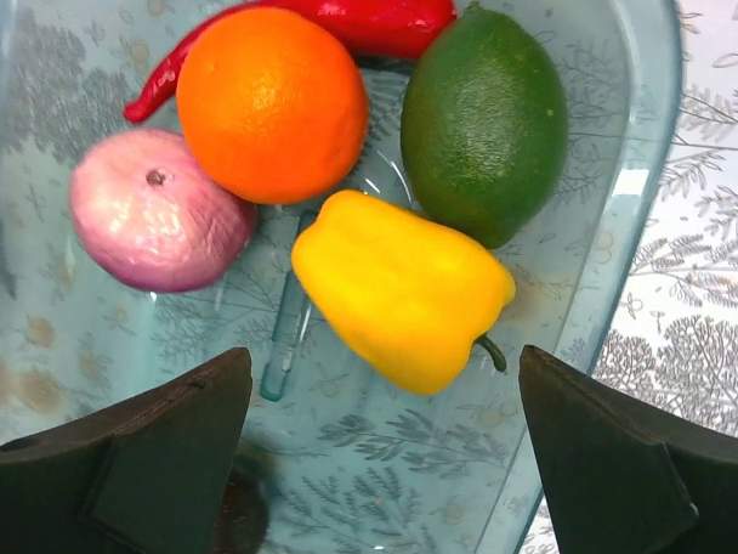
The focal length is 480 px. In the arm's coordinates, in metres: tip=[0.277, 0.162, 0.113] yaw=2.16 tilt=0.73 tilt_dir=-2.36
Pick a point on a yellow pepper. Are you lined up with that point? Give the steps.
Yellow pepper: pixel (406, 288)
Going straight down, the gripper lands at: (398, 336)
Gap right in the picture: about 0.002 m
Gap up in the picture: about 0.018 m
Picture right, in the arm's axes = (cos(yaw), sin(yaw)) = (cos(2.16), sin(2.16)) = (-0.556, 0.831)
Picture up, in the arm's axes = (-sin(yaw), cos(yaw)) = (-0.831, -0.556)
Move = gap right * picture right + gap up * picture up = 0.002 * (-0.556, 0.831) + 0.018 * (-0.831, -0.556) = (-0.016, -0.008) m
Goal = tip + move = (0.277, 0.162) + (-0.016, -0.008) = (0.261, 0.154) m
Distance to move = sqrt((-0.016)^2 + (-0.008)^2) = 0.018 m
Lined up (within 0.02 m)? 0.018 < 0.02, so yes
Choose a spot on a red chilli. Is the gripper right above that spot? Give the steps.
Red chilli: pixel (395, 29)
Going straight down, the gripper lands at: (398, 336)
Gap right in the picture: about -0.007 m
Gap up in the picture: about 0.118 m
Picture right, in the arm's axes = (cos(yaw), sin(yaw)) = (cos(2.16), sin(2.16)) = (-0.556, 0.831)
Picture up, in the arm's axes = (-sin(yaw), cos(yaw)) = (-0.831, -0.556)
Move = gap right * picture right + gap up * picture up = -0.007 * (-0.556, 0.831) + 0.118 * (-0.831, -0.556) = (-0.094, -0.071) m
Goal = tip + move = (0.277, 0.162) + (-0.094, -0.071) = (0.183, 0.091) m
Distance to move = sqrt((-0.094)^2 + (-0.071)^2) = 0.118 m
Lined up (within 0.02 m)? 0.118 >= 0.02, so no
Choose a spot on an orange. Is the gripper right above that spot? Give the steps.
Orange: pixel (273, 106)
Going straight down, the gripper lands at: (398, 336)
Gap right in the picture: about -0.044 m
Gap up in the picture: about 0.082 m
Picture right, in the arm's axes = (cos(yaw), sin(yaw)) = (cos(2.16), sin(2.16)) = (-0.556, 0.831)
Picture up, in the arm's axes = (-sin(yaw), cos(yaw)) = (-0.831, -0.556)
Move = gap right * picture right + gap up * picture up = -0.044 * (-0.556, 0.831) + 0.082 * (-0.831, -0.556) = (-0.044, -0.082) m
Goal = tip + move = (0.277, 0.162) + (-0.044, -0.082) = (0.233, 0.080) m
Distance to move = sqrt((-0.044)^2 + (-0.082)^2) = 0.093 m
Lined up (within 0.02 m)? 0.093 >= 0.02, so no
